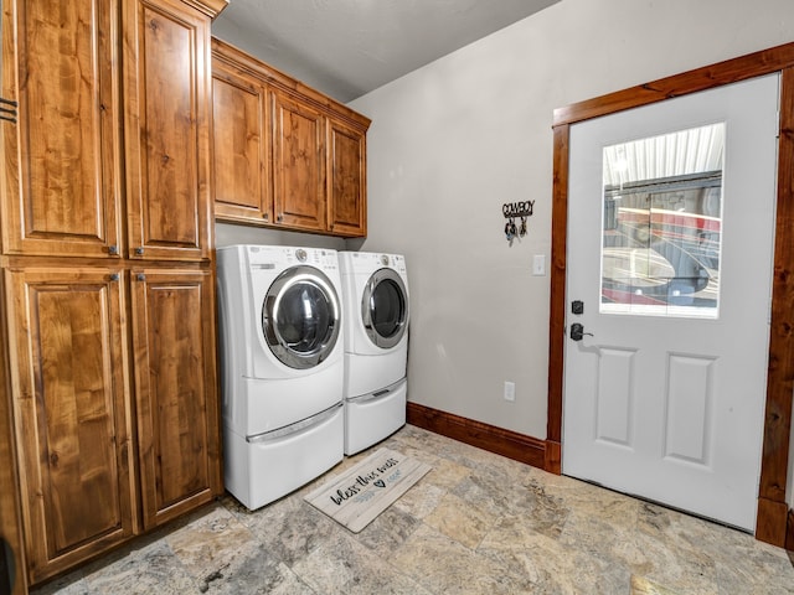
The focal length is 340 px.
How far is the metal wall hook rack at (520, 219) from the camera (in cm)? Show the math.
Opposite edges: (510, 202), (510, 245)
True span ≈ 26.6 cm
Span in the image = 245 − 202 = 43 px
Distance from the camera = focal length × true span ÷ span in the image = 340 × 26.6 ÷ 43 = 210.3 cm
